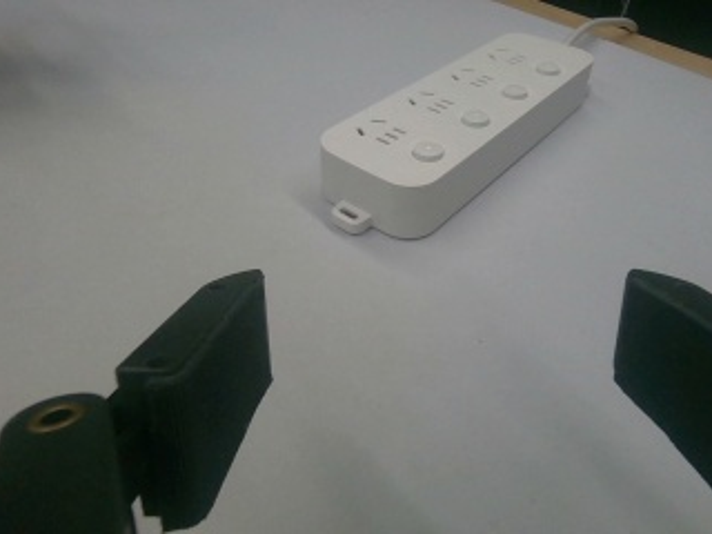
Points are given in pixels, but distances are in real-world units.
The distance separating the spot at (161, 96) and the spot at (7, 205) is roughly 12.5 cm.
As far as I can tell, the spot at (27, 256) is 22.4 cm from the camera.
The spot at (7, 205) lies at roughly 25.1 cm from the camera.
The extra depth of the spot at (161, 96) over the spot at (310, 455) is 17.7 cm.
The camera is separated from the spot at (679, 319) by 7.7 cm.
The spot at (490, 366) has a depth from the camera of 18.0 cm.
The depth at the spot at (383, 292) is 20.6 cm.
